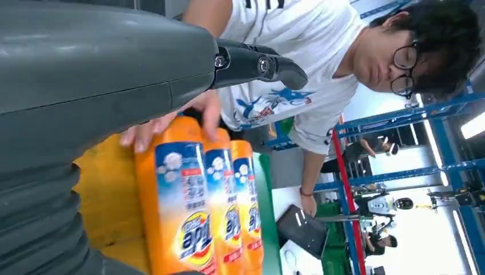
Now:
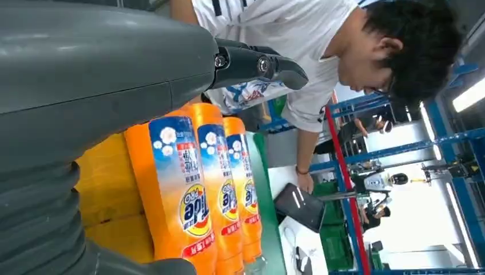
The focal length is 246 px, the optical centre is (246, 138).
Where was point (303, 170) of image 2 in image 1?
[307, 192]
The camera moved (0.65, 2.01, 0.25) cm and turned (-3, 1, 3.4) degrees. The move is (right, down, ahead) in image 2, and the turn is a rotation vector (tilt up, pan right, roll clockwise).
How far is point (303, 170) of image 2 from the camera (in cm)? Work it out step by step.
Match in image 1: (307, 192)
Lens distortion: small
With the camera's turn undone = (307, 192) rotated by (3, -1, -3.4) degrees = (305, 175)
Disparity in y = 175 - 170 = 5 px, too small to triangulate
Depth by eye ≈ 108.2 cm
